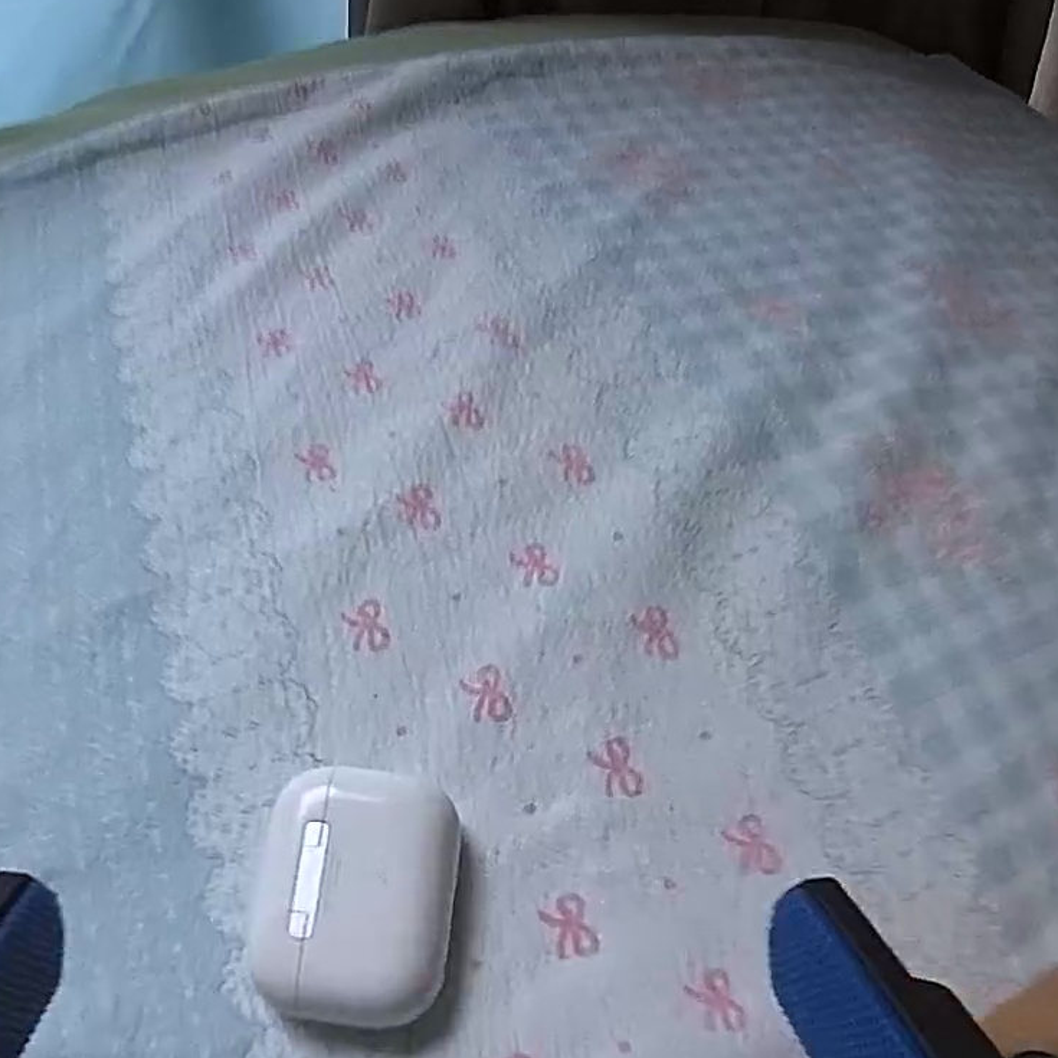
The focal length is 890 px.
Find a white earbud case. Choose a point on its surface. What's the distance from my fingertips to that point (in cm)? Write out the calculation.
Where the fingertips would meet: pixel (418, 883), depth ≈ 12.9 cm
White earbud case: pixel (356, 868), depth ≈ 18.6 cm
Forward = object depth - fingertip depth = 18.6 - 12.9 = 5.7 cm
Right of the fingertips ≈ -1.3 cm
Down from the fingertips ≈ 1.3 cm
Total distance = sqrt(forward^2 + right^2 + down^2) = sqrt(5.7^2 + (-1.3)^2 + 1.3^2) = 6.0 cm
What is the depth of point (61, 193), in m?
0.353
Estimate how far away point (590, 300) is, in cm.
29.5
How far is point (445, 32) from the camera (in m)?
0.436
